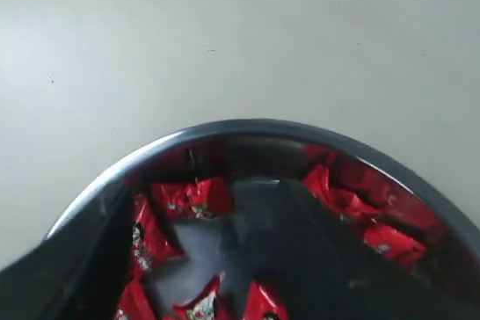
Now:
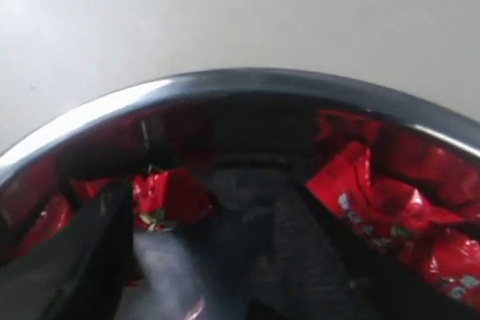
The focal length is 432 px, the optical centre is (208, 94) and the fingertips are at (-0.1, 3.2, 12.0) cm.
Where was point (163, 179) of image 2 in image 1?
[207, 184]
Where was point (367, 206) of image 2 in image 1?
[327, 202]
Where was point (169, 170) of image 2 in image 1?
[211, 179]
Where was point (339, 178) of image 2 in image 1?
[311, 186]
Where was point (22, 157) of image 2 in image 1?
[121, 169]
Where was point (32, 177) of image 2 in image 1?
[127, 180]
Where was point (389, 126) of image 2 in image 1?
[337, 154]
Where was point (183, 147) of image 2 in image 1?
[215, 167]
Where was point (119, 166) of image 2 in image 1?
[177, 177]
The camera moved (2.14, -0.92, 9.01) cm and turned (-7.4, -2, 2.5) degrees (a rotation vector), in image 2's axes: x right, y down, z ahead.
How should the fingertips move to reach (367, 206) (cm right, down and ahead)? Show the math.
In image 1: (327, 202)
Lens distortion: small
Without the rotation = (327, 202) rotated by (7.4, 2, -2.5) degrees = (344, 140)
Parallax in y = 140 − 206 = -66 px
Pixels from centre = 140 − 94 = 46 px
Depth = (focal length × move down − pixels from centre × move ahead) ÷ parallax = (432 × (-0.92) − 46 × 9.01) ÷ (-66) = (-397.44 − 414.46) ÷ (-66) = -811.9 ÷ (-66) = 12.3 cm
Right of the camera = (x − centre x) × depth ÷ focal length = (367 − 208) × 12.3 ÷ 432 = 4.5 cm
Down from the camera = (y − centre y) × depth ÷ focal length = (206 − 94) × 12.3 ÷ 432 = 3.2 cm
From the fingertips = (right, down, depth) − fingertips = (4.5, 3.2, 12.3) − (-0.1, 3.2, 12.0) = (4.6, 0.0, 0.3) cm
Between the fingers? maybe
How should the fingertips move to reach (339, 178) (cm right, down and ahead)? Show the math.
In image 1: (311, 186)
Lens distortion: small
Without the rotation = (311, 186) rotated by (7.4, 2, -2.5) degrees = (328, 125)
Parallax in y = 125 − 178 = -53 px
Pixels from centre = 125 − 94 = 31 px
Depth = (focal length × move down − pixels from centre × move ahead) ÷ parallax = (432 × (-0.92) − 31 × 9.01) ÷ (-53) = (-397.44 − 279.31) ÷ (-53) = -676.75 ÷ (-53) = 12.8 cm
Right of the camera = (x − centre x) × depth ÷ focal length = (339 − 208) × 12.8 ÷ 432 = 3.9 cm
Down from the camera = (y − centre y) × depth ÷ focal length = (178 − 94) × 12.8 ÷ 432 = 2.5 cm
From the fingertips = (right, down, depth) − fingertips = (3.9, 2.5, 12.8) − (-0.1, 3.2, 12.0) = (4.0, -0.7, 0.8) cm
Between the fingers? maybe
